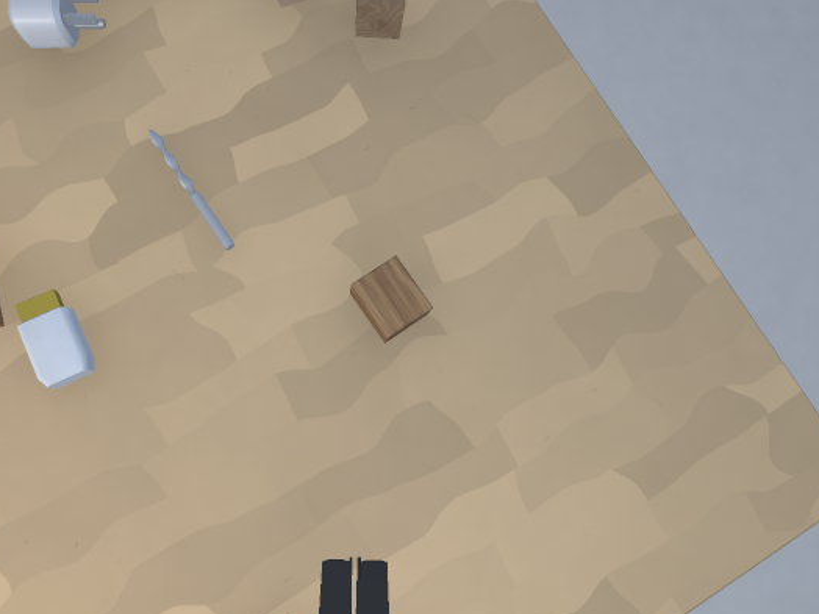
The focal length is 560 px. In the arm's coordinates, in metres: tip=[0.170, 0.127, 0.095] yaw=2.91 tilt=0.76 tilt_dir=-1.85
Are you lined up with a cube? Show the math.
Cube: at (380, 5)
Going straight down, the gripper lands at: (341, 498)
Gap right in the image ≈ 0.015 m
Gap up in the image ≈ 0.256 m
Image right, in the arm's axes = (cos(yaw), sin(yaw)) = (cos(2.91), sin(2.91)) = (-0.973, 0.230)
Image up, in the arm's axes = (-sin(yaw), cos(yaw)) = (-0.230, -0.973)
Move = gap right * image right + gap up * image up = 0.015 * (-0.973, 0.230) + 0.256 * (-0.230, -0.973) = (-0.073, -0.246) m
Target = tip + move = (0.170, 0.127) + (-0.073, -0.246) = (0.097, -0.119) m
Distance to move = sqrt((-0.073)^2 + (-0.246)^2) = 0.257 m
Lined up (within 0.02 m)? 0.257 >= 0.02, so no
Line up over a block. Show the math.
Block: at (389, 299)
Going straight down, the gripper lands at: (341, 498)
Gap right in the image ≈ 0.021 m
Gap up in the image ≈ 0.098 m
Image right, in the arm's axes = (cos(yaw), sin(yaw)) = (cos(2.91), sin(2.91)) = (-0.973, 0.230)
Image up, in the arm's axes = (-sin(yaw), cos(yaw)) = (-0.230, -0.973)
Move = gap right * image right + gap up * image up = 0.021 * (-0.973, 0.230) + 0.098 * (-0.230, -0.973) = (-0.043, -0.091) m
Target = tip + move = (0.170, 0.127) + (-0.043, -0.091) = (0.127, 0.036) m
Distance to move = sqrt((-0.043)^2 + (-0.091)^2) = 0.101 m
Lined up to begin with (within 0.02 m)? 0.101 >= 0.02, so no
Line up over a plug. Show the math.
Plug: at (53, 339)
Going straight down, the gripper lands at: (341, 498)
Gap right in the image ≈ -0.142 m
Gap up in the image ≈ 0.074 m
Image right, in the arm's axes = (cos(yaw), sin(yaw)) = (cos(2.91), sin(2.91)) = (-0.973, 0.230)
Image up, in the arm's axes = (-sin(yaw), cos(yaw)) = (-0.230, -0.973)
Move = gap right * image right + gap up * image up = -0.142 * (-0.973, 0.230) + 0.074 * (-0.230, -0.973) = (0.121, -0.105) m
Target = tip + move = (0.170, 0.127) + (0.121, -0.105) = (0.291, 0.022) m
Distance to move = sqrt(0.121^2 + (-0.105)^2) = 0.160 m
Lined up to begin with (within 0.02 m)? 0.160 >= 0.02, so no
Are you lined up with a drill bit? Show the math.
Drill bit: at (194, 196)
Going straight down, the gripper lands at: (341, 498)
Gap right in the image ≈ -0.081 m
Gap up in the image ≈ 0.155 m
Image right, in the arm's axes = (cos(yaw), sin(yaw)) = (cos(2.91), sin(2.91)) = (-0.973, 0.230)
Image up, in the arm's axes = (-sin(yaw), cos(yaw)) = (-0.230, -0.973)
Move = gap right * image right + gap up * image up = -0.081 * (-0.973, 0.230) + 0.155 * (-0.230, -0.973) = (0.043, -0.169) m
Target = tip + move = (0.170, 0.127) + (0.043, -0.169) = (0.213, -0.042) m
Distance to move = sqrt(0.043^2 + (-0.169)^2) = 0.174 m
Lined up (within 0.02 m)? 0.174 >= 0.02, so no
